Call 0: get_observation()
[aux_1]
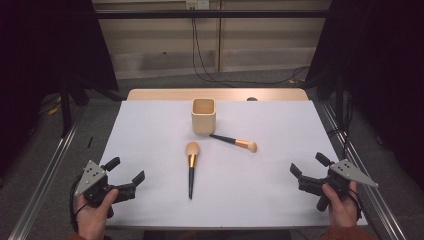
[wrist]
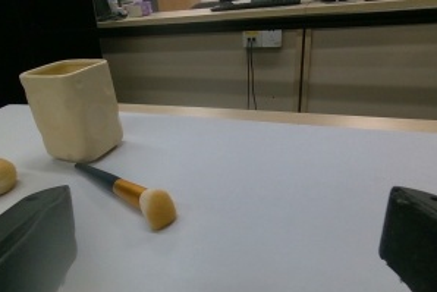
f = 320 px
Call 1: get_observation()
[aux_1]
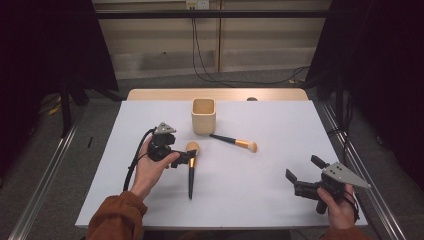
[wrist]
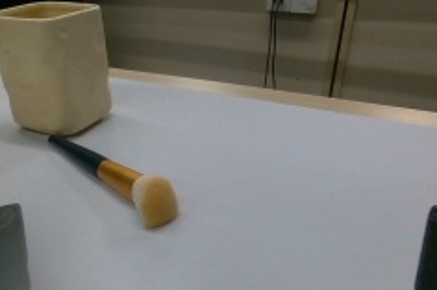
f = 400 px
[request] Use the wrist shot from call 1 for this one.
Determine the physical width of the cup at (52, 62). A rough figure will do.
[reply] 0.10 m
